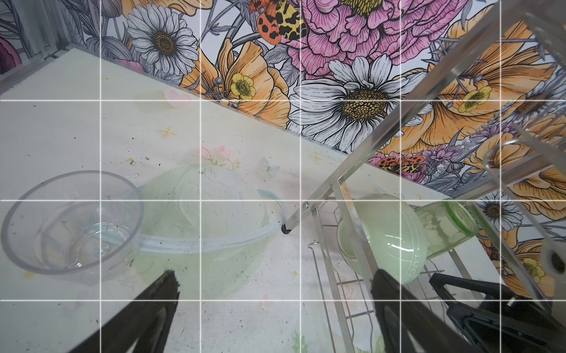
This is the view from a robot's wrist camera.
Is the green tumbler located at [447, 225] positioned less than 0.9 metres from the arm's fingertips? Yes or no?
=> Yes.
